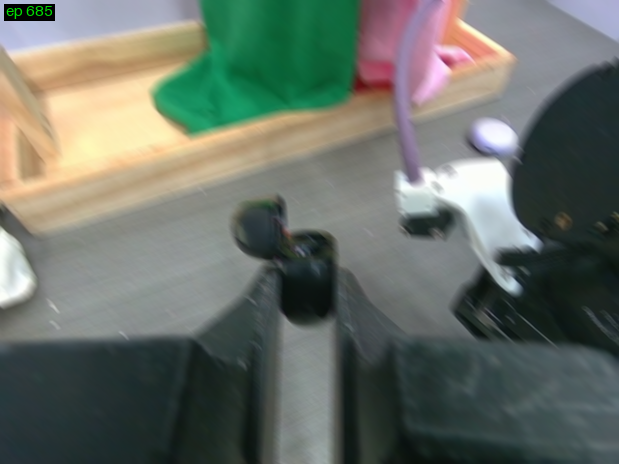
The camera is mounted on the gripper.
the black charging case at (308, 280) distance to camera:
0.13 m.
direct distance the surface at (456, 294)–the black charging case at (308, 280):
0.24 m.
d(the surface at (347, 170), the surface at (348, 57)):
0.11 m.
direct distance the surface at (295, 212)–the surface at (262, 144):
0.08 m.
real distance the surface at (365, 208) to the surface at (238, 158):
0.14 m.
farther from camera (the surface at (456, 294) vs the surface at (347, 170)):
The surface at (347, 170).
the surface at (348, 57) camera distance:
0.34 m.
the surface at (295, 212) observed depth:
0.37 m.
